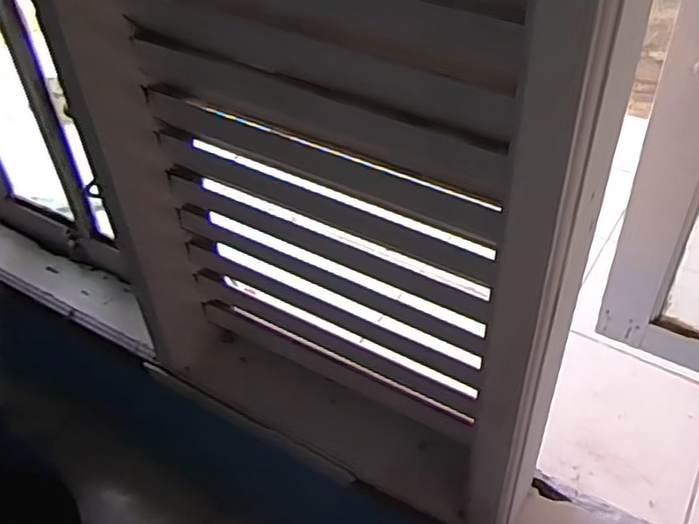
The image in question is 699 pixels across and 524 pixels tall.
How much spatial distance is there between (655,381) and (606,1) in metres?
1.083

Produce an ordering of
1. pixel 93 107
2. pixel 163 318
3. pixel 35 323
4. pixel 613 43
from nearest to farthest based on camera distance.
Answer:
1. pixel 613 43
2. pixel 93 107
3. pixel 163 318
4. pixel 35 323

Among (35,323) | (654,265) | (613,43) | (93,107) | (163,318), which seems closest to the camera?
(613,43)

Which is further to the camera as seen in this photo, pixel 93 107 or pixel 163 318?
pixel 163 318

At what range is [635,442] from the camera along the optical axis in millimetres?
1132

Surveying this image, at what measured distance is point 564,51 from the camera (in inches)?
13.56

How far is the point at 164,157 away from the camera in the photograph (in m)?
0.751

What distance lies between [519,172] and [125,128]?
0.447m

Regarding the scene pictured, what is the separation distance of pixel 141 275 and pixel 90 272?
0.317 metres

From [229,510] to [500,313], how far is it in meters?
0.742

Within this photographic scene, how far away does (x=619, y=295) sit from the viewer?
830 mm

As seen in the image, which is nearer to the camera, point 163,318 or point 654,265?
point 654,265

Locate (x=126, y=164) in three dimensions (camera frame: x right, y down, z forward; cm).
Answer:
(-22.8, -10.3, 72.6)

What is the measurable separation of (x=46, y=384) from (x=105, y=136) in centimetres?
55.7

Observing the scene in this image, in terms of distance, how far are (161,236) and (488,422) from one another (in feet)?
1.457

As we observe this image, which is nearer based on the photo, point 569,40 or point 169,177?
point 569,40

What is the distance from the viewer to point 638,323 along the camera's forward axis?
840mm

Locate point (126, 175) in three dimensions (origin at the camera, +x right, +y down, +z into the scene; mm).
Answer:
(-230, -93, 735)

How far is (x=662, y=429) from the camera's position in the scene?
1.145 meters

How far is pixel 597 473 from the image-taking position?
1.094 meters

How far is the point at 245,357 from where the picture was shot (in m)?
0.934

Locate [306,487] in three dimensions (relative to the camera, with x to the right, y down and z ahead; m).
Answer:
(-0.062, 0.361, 1.095)

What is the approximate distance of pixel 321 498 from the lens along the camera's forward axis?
3.589 feet
